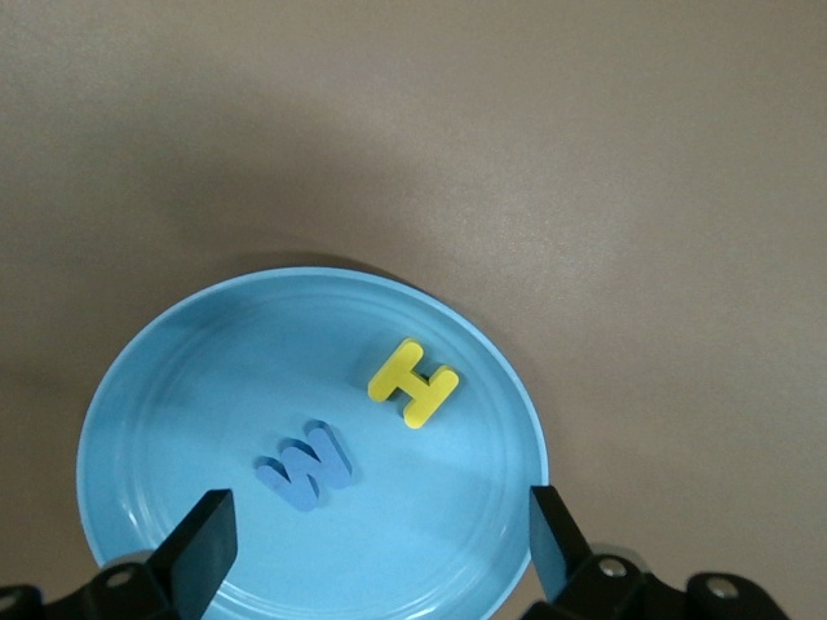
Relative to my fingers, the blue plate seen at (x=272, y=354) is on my left.
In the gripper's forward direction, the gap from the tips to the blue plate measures 5.9 cm.
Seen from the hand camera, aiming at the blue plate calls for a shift up.
